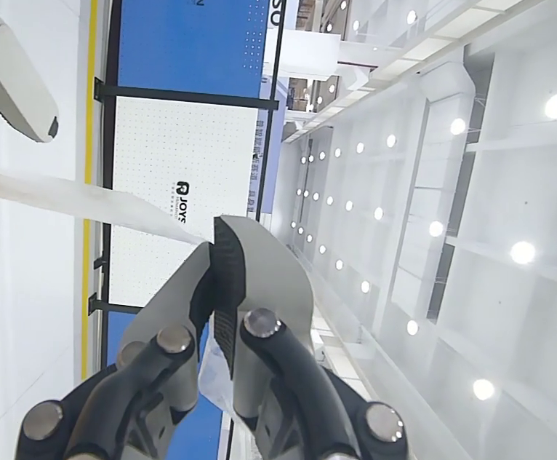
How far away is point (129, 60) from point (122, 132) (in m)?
0.45

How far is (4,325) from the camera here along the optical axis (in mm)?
1464

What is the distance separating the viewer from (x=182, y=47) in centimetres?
212.3

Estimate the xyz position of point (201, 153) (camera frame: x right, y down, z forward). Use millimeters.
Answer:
(-510, -459, 2263)

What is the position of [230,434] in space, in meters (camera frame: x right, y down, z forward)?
(-0.356, 1.482, 2.517)

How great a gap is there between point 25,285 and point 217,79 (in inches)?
62.52

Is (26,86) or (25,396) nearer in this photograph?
(26,86)

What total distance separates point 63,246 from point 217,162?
1057mm

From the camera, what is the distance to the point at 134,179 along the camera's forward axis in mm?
2261

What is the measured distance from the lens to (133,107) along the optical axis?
7.112ft

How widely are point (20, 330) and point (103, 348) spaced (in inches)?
34.85

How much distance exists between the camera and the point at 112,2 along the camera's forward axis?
6.695 ft

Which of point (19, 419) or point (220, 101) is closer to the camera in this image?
point (19, 419)

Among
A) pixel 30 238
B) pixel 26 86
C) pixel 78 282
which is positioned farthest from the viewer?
pixel 78 282

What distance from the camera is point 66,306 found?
6.662ft

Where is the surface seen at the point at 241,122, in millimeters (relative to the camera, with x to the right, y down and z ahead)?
(-249, -649, 2240)

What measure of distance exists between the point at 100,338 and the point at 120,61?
189.9 cm

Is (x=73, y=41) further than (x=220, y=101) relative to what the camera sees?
No

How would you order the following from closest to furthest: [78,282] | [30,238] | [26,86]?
[26,86] → [30,238] → [78,282]

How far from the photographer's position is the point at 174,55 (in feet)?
6.97

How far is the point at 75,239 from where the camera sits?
2065 millimetres

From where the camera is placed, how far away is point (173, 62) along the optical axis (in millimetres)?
2133

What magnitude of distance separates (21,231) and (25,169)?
291mm
